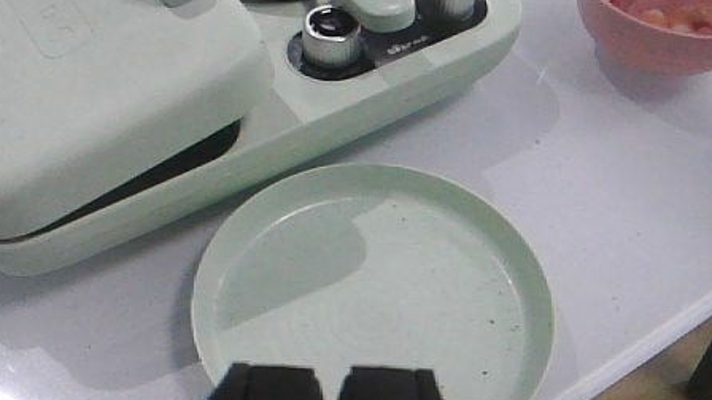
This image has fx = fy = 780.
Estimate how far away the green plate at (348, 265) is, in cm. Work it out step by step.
Physical size ≈ 18.5 cm
Edge pixels: (207, 248), (551, 334)
Size in pixels = √((551 − 207)² + (334 − 248)²) = 355 px
Depth = focal length × physical size / size in pixels = 780 × 18.5 / 355 = 40.6 cm
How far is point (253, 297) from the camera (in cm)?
41.6
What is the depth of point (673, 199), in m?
0.474
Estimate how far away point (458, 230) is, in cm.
44.7
